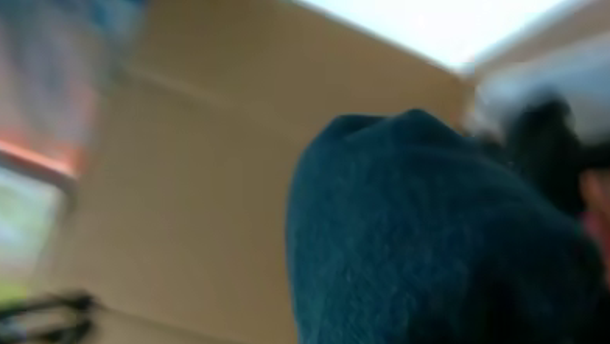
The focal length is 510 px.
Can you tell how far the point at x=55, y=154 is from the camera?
88.7 centimetres
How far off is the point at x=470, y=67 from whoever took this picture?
86.2 centimetres
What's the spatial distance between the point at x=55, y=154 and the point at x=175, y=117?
20.0 centimetres
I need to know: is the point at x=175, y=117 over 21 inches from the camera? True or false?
true
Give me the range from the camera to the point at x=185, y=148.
89.6 centimetres
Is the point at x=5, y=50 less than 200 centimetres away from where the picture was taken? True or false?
true
